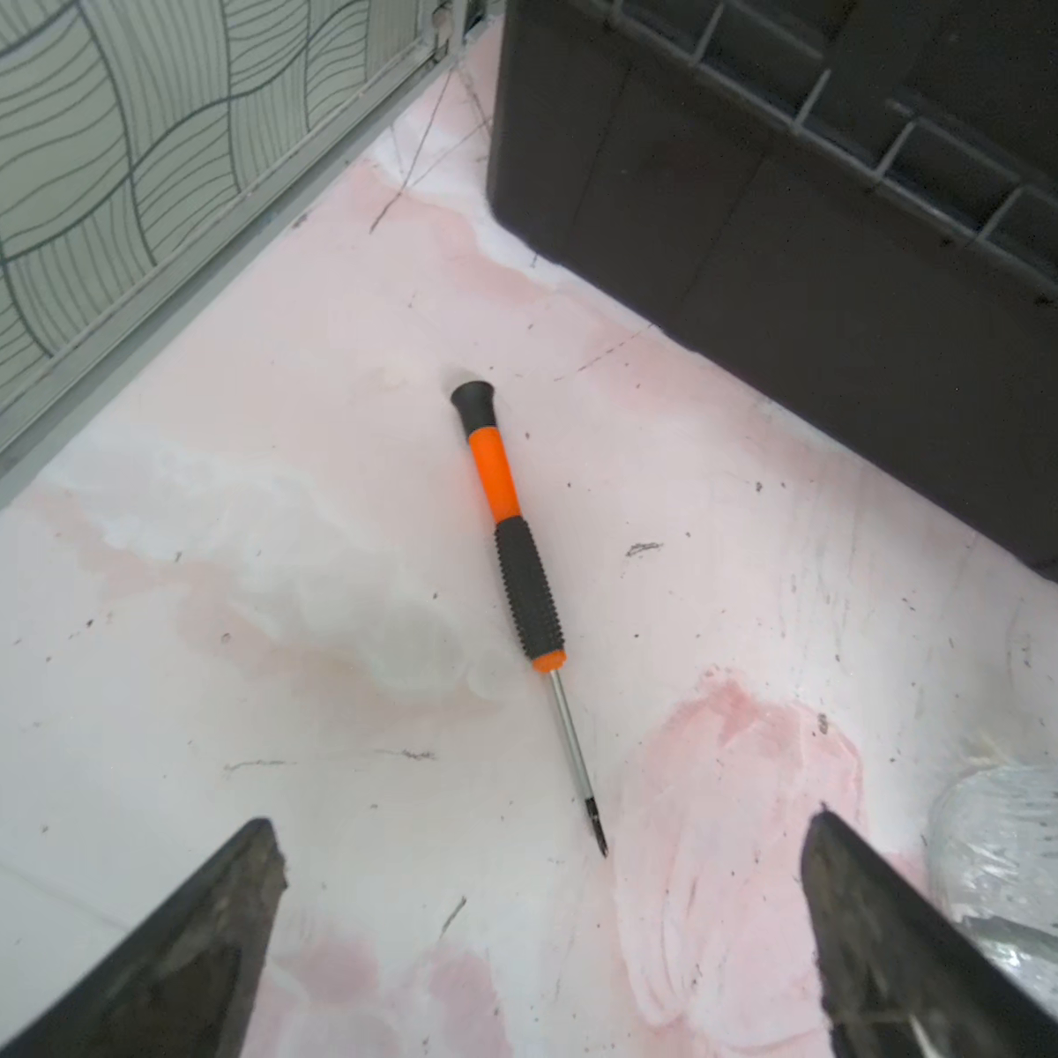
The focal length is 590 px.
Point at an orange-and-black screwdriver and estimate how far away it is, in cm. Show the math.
Pixel: (517, 550)
Endpoints: (468, 381), (602, 853)
Span in the image = √((602 − 468)² + (853 − 381)²) = 491 px
Actual span ≈ 14.5 cm
Distance = focal length × actual span / span in the image = 590 × 14.5 / 491 = 17.4 cm
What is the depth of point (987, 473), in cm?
23.0
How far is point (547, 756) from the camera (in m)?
0.18
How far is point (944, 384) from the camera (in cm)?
21.1
